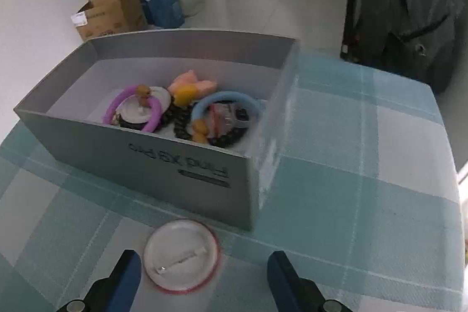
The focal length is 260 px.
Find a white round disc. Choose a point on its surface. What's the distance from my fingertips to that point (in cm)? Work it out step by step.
Where the fingertips would meet: at (207, 259), depth ≈ 12.9 cm
White round disc: at (181, 255), depth ≈ 13.3 cm
Ahead = object depth - fingertip depth = 13.3 - 12.9 = 0.4 cm
Right of the fingertips ≈ -1.4 cm
Down from the fingertips ≈ -0.1 cm
Straight-line distance = √(ahead² + right² + down²) = √(0.4² + (-1.4)² + (-0.1)²) = 1.5 cm
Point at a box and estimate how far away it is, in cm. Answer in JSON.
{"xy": [111, 13], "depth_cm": 80.2}
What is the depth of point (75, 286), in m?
0.14
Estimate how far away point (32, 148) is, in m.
0.22
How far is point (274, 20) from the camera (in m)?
1.12
